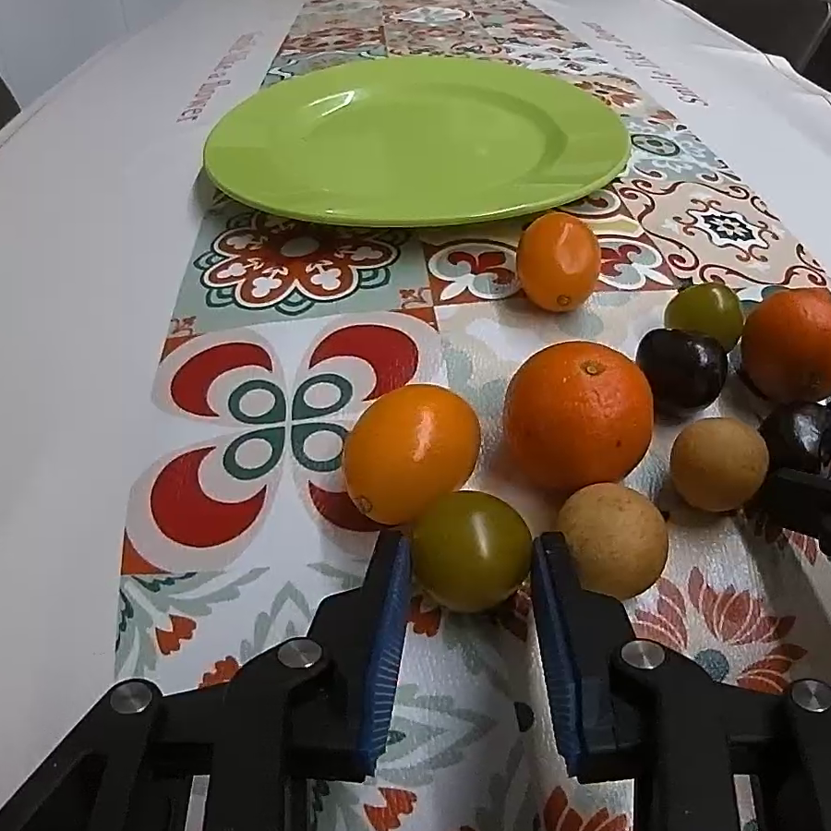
Which side is the green tomato near (468, 545) on compared to the dark round fruit near (684, 366) in the image, right or left?
Answer: Left
Express, in the camera's frame, the shift needed to bring the green plate near (402, 140) to the location of the dark round fruit near (684, 366): left/right, up/down, forward/back.
Answer: Right 10.0 centimetres, down 12.9 centimetres and back 11.9 centimetres
is the green tomato near (468, 545) too wide for a gripper opening of 6 centimetres? True or false?
Answer: False
Does the green plate near (402, 140) need to move down or up in the image so that it reaches the green tomato near (468, 545)?
Answer: Down
